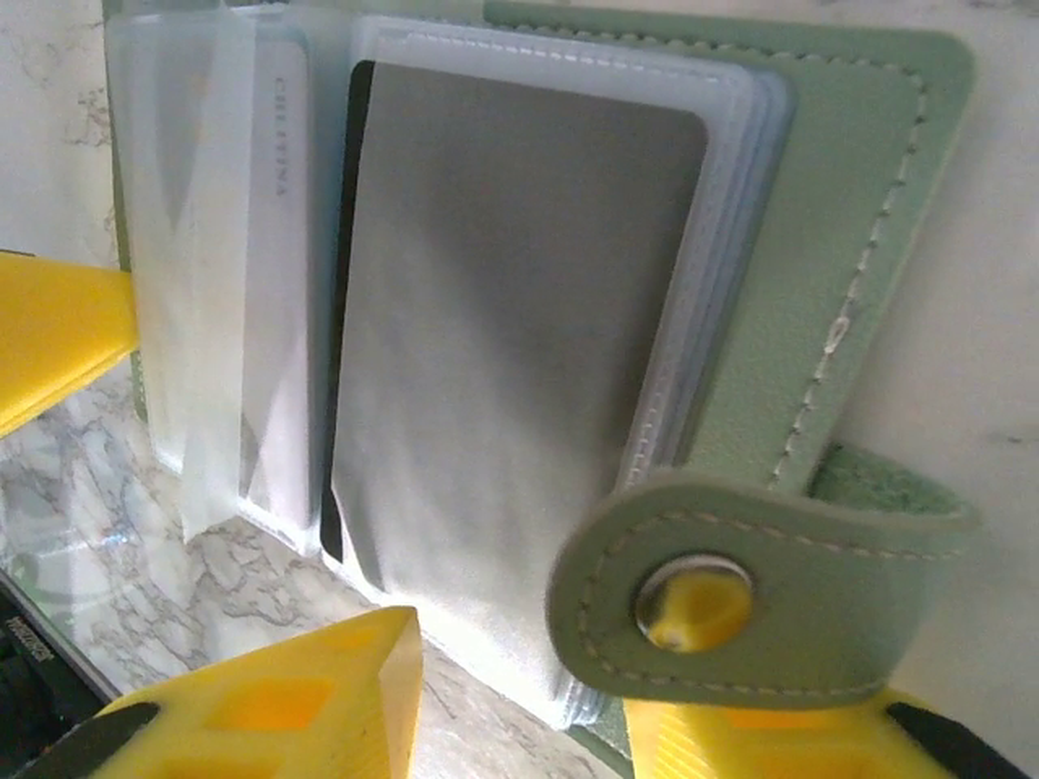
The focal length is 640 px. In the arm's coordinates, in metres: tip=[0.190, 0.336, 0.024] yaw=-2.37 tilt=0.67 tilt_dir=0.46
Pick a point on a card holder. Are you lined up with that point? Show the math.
Card holder: at (844, 244)
Going straight down, the gripper lands at: (529, 636)
Offset right in the picture ~ 0.035 m
Offset up in the picture ~ 0.057 m
Picture right, in the arm's axes = (cos(yaw), sin(yaw)) = (cos(-2.37), sin(-2.37)) = (-0.717, -0.697)
Picture up, in the arm's axes = (-sin(yaw), cos(yaw)) = (0.697, -0.717)
Move = offset right * picture right + offset up * picture up = 0.035 * (-0.717, -0.697) + 0.057 * (0.697, -0.717) = (0.015, -0.065) m
New position = tip + move = (0.190, 0.336) + (0.015, -0.065) = (0.205, 0.271) m
Distance to move = sqrt(0.015**2 + (-0.065)**2) = 0.067 m
Lined up (within 0.02 m)? 0.067 >= 0.02, so no
